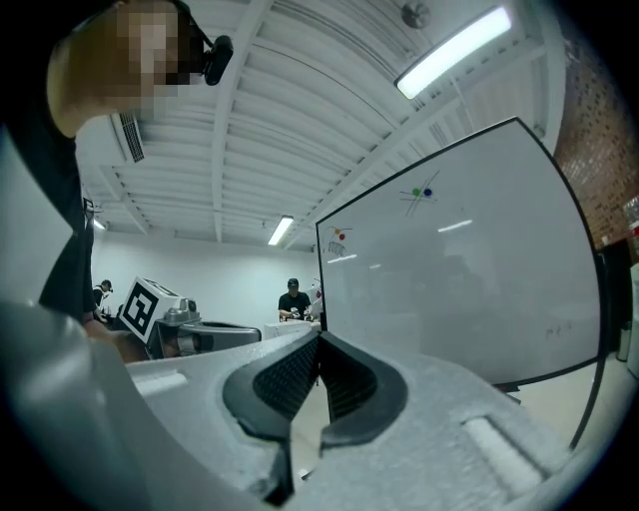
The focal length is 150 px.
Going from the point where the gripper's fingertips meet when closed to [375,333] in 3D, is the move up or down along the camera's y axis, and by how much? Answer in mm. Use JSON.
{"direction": "down", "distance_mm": 279}

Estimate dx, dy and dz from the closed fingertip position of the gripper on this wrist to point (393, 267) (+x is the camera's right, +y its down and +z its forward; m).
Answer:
(0.306, -0.009, 0.471)

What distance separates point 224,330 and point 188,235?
13.774 feet

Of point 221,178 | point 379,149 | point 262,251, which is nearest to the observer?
point 379,149

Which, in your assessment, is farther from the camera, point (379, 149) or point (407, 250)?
point (379, 149)

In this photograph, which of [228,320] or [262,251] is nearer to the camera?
[228,320]

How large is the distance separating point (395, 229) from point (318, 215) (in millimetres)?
2273

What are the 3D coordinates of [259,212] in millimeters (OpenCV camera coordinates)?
(-1200, -883, 2767)

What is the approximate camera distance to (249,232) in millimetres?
3431

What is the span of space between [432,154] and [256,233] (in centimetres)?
367.4

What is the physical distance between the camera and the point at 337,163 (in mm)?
1846

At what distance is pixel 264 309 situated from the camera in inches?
132.91

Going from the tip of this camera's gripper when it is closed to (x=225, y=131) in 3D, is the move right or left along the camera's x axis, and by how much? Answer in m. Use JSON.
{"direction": "left", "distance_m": 0.968}

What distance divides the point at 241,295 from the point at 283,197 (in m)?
2.407

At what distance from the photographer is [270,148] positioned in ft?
4.990

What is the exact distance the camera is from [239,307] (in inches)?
122.57

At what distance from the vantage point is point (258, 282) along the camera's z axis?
3.503m

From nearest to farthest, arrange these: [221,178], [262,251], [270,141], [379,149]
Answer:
[270,141] → [379,149] → [221,178] → [262,251]

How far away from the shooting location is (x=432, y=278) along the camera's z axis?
1.504ft

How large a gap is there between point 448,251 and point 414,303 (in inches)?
8.87

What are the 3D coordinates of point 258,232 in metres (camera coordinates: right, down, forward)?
(-1.508, -0.607, 3.470)

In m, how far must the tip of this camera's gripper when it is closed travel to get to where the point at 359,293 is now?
0.618

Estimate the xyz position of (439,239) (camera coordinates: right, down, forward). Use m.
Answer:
(0.425, -0.064, 0.454)

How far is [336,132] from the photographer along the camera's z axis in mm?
1409

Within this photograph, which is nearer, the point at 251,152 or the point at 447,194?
the point at 447,194

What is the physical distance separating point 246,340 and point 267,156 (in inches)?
82.22

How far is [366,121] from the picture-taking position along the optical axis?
1.279 m
